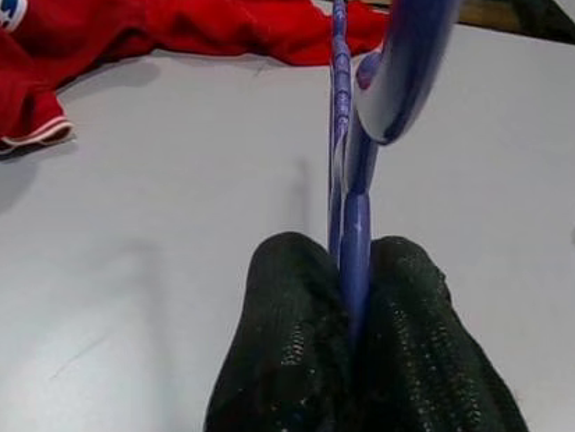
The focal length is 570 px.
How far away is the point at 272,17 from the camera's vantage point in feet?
1.719

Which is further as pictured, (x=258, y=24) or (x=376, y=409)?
(x=258, y=24)

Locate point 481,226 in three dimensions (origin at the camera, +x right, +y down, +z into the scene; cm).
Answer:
(11.7, 0.7, 33.6)

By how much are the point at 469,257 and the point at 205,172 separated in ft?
0.540

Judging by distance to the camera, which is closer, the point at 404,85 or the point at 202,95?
the point at 404,85

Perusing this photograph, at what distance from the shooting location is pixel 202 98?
0.433 m

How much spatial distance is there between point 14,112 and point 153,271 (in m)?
0.132

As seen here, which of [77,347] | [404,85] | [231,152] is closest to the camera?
[404,85]

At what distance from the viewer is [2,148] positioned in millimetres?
332

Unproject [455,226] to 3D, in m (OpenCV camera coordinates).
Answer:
(0.101, 0.006, 0.333)

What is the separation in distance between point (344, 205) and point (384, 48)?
3.3cm

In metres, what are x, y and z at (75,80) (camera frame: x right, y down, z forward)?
(-0.163, -0.104, 0.435)

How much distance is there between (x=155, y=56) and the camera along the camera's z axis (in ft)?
1.610

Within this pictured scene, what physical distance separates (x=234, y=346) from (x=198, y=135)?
327 mm

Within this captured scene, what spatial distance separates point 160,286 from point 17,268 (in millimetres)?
67

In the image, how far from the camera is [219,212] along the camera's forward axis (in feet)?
1.035

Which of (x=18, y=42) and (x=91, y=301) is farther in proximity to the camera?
(x=18, y=42)

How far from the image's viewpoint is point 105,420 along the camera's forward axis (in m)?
0.207

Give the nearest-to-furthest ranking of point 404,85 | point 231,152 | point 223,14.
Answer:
point 404,85 < point 231,152 < point 223,14

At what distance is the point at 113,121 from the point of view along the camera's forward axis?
1.270 feet

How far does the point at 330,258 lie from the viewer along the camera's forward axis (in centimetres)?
8.5

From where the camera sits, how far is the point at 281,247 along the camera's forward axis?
8.4 centimetres

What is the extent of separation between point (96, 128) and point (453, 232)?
239 mm
